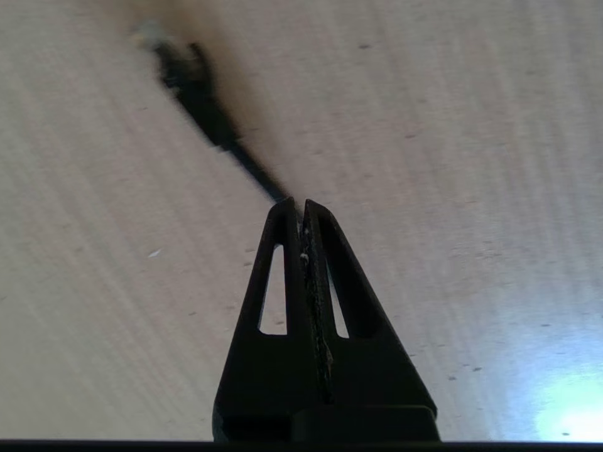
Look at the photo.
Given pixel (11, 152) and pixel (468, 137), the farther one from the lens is pixel (11, 152).
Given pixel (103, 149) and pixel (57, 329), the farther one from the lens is pixel (57, 329).
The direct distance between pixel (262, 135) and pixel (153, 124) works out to 4.3 cm.
